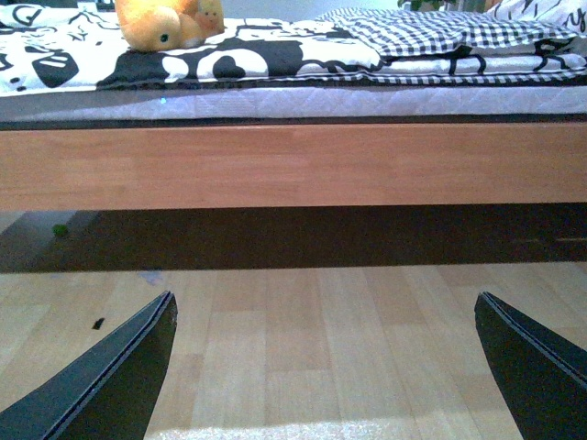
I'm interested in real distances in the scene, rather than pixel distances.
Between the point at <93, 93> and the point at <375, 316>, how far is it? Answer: about 72.3 centimetres
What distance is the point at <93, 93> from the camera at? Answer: about 63.1 centimetres
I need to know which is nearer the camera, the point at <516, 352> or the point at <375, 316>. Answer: the point at <516, 352>
